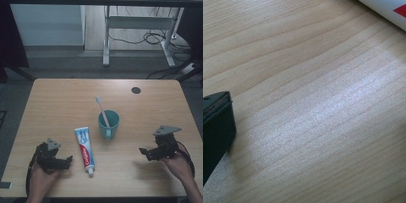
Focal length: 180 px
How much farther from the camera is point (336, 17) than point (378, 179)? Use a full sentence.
The distance from the camera to point (336, 17) minus the distance to point (378, 179) comes out to 4.1 cm.
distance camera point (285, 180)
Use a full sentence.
From the viewpoint of this photo, point (285, 180) is 8.8 cm away.
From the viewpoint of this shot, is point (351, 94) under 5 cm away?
No.
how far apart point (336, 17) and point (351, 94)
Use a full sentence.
The vector from point (336, 17) to point (351, 94) has a length of 6.0 cm.
